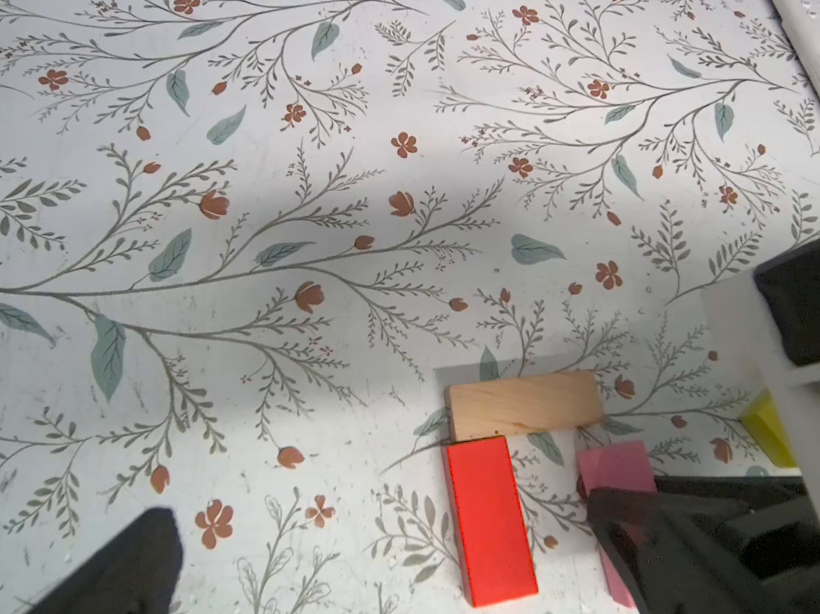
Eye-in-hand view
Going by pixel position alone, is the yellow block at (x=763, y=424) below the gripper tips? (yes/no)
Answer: No
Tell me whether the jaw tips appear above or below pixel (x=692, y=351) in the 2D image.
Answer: Below
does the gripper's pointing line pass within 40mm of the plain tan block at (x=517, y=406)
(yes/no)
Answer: No
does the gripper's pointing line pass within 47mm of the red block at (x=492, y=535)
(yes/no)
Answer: No
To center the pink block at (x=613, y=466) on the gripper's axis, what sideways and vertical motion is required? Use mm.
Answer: Right: 93mm, down: 91mm
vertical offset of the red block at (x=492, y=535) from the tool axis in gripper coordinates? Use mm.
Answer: Down: 109mm
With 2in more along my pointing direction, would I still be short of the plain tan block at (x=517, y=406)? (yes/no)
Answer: Yes
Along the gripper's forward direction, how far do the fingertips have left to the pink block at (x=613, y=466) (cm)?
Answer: 9.4cm
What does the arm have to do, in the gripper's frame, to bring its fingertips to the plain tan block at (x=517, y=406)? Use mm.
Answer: Right: 53mm, down: 79mm, forward: 117mm
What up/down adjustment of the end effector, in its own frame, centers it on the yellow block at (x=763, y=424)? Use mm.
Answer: Down: 98mm
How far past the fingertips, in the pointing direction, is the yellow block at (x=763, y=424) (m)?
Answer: 0.124m
